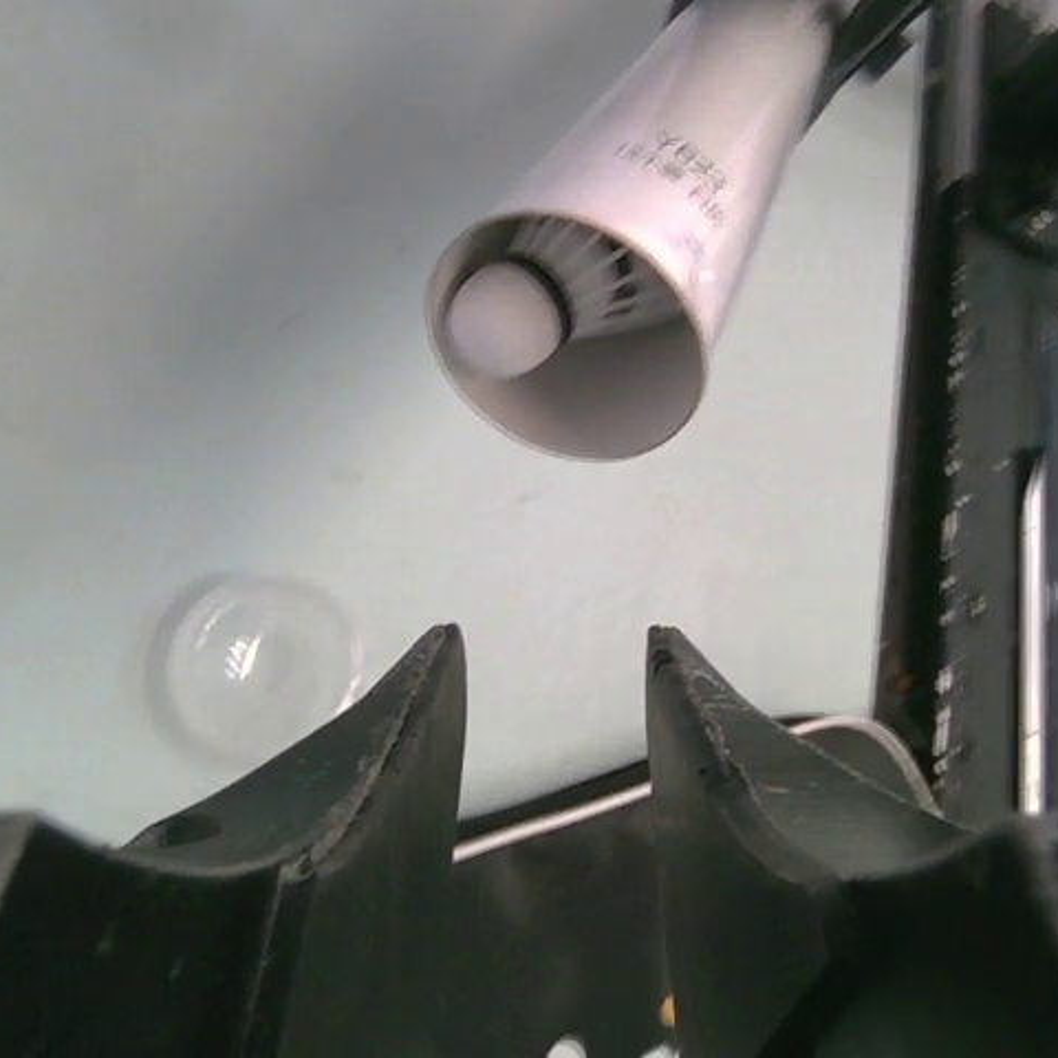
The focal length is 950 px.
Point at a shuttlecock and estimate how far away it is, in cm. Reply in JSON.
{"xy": [569, 287], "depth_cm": 21.2}
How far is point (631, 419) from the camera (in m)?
0.226
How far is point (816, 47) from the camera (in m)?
0.293
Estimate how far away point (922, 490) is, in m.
0.465
